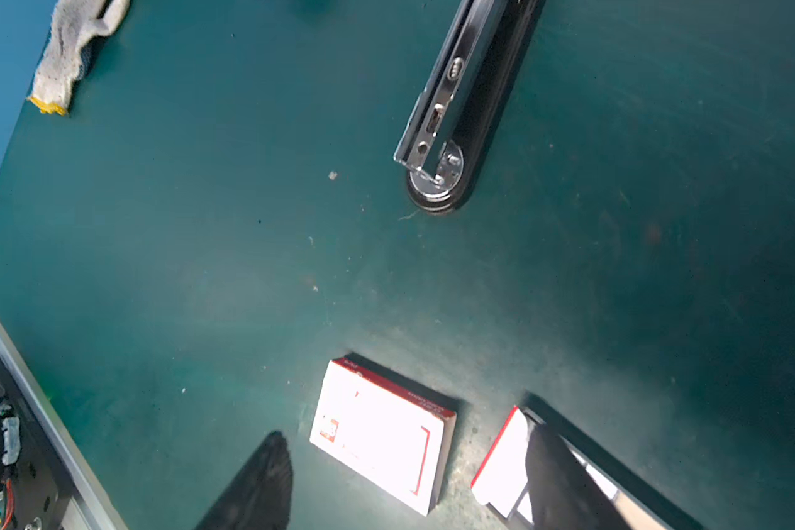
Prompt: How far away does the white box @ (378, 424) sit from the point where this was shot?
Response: roughly 19.7 cm

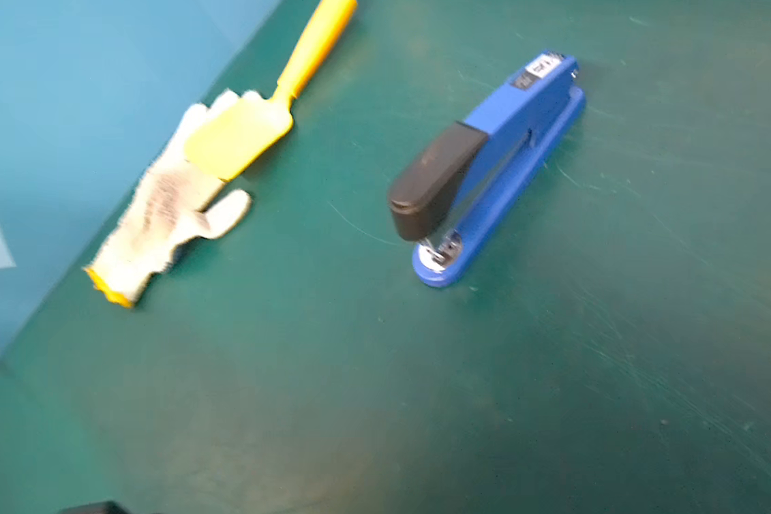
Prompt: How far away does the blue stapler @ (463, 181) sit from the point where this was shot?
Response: roughly 25.0 cm

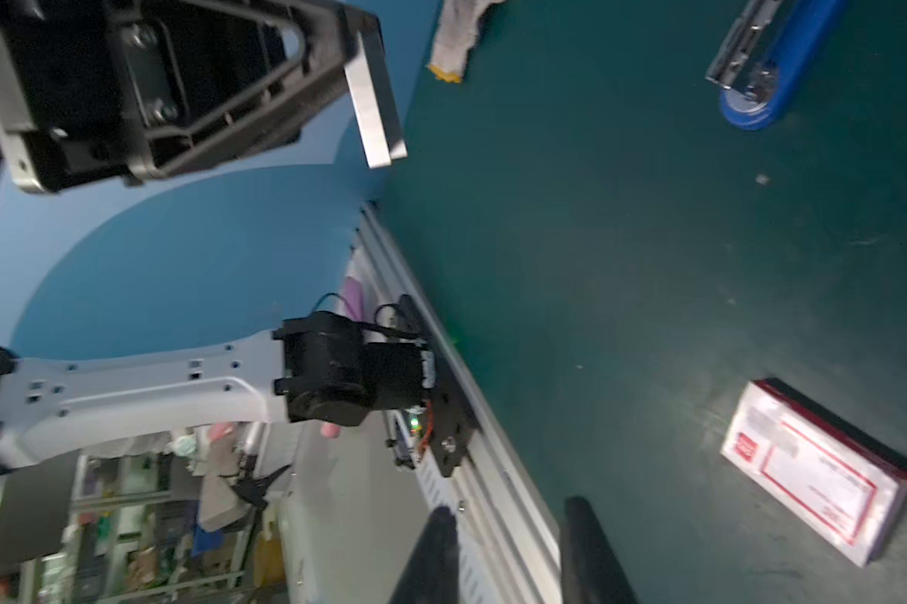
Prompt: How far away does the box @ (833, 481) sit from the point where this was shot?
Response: roughly 22.2 cm

